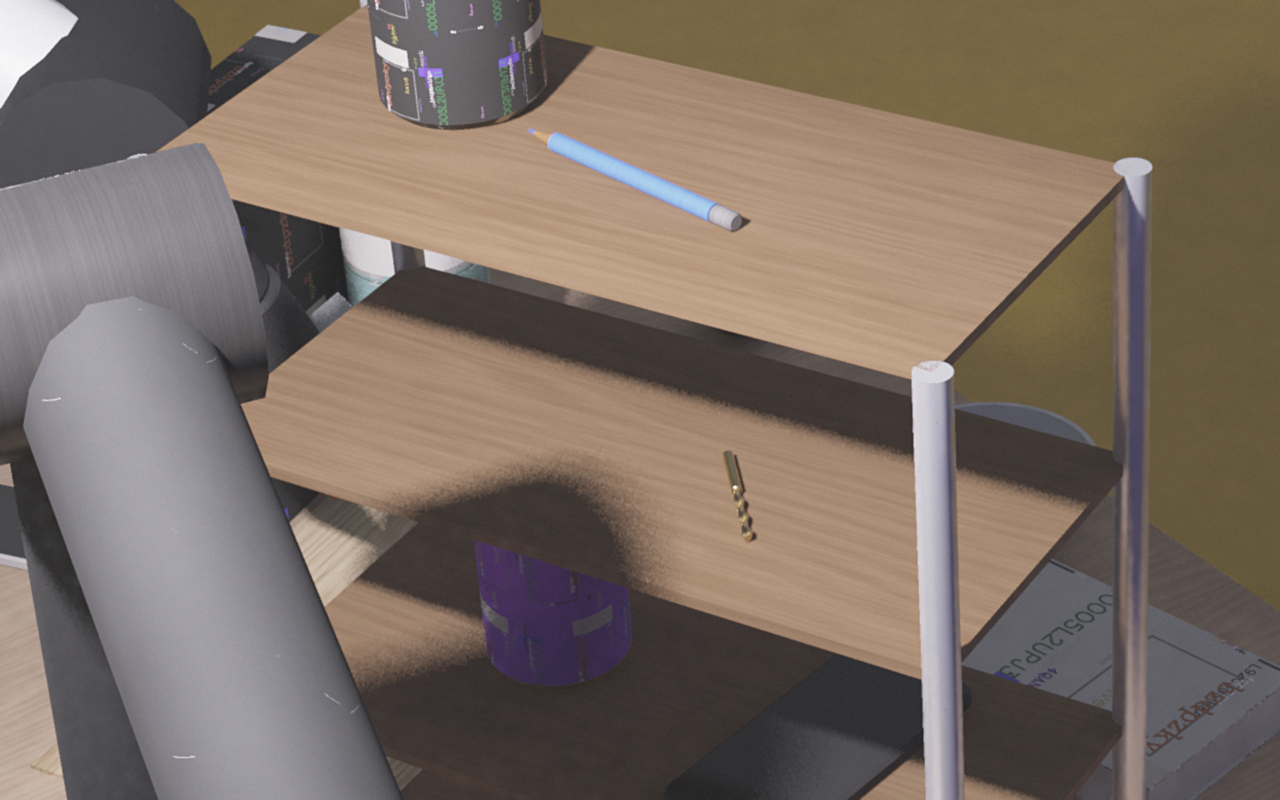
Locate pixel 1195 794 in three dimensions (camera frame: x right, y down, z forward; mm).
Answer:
(301, 214, 1901)

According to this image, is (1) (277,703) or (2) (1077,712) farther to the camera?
(2) (1077,712)

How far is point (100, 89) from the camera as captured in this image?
5.702ft

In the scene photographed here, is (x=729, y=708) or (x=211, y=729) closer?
(x=211, y=729)

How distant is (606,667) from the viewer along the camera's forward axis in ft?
5.759

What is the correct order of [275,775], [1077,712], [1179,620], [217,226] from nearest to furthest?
1. [275,775]
2. [217,226]
3. [1077,712]
4. [1179,620]

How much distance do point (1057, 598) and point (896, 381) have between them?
0.990ft

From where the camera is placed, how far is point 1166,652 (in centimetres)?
195.8

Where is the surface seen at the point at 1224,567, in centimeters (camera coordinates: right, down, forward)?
(55.8, 16.0, 334.8)

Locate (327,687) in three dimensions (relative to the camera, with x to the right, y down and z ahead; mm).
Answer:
(-102, 94, 1147)

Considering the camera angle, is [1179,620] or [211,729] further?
[1179,620]

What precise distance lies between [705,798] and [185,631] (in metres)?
0.551

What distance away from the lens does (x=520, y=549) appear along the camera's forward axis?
160.0 cm

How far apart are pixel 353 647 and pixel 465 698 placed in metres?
0.077

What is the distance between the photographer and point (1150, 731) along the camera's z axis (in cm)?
190.0

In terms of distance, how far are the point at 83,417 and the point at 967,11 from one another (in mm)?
3253

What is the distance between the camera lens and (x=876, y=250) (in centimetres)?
149.6

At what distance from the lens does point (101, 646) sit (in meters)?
1.358

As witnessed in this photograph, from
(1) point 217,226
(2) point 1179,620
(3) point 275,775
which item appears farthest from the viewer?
(2) point 1179,620

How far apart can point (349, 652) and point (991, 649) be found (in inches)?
15.33

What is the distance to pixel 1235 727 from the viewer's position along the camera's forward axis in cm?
190.8

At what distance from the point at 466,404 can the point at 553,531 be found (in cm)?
12.1

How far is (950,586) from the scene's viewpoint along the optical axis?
1460mm
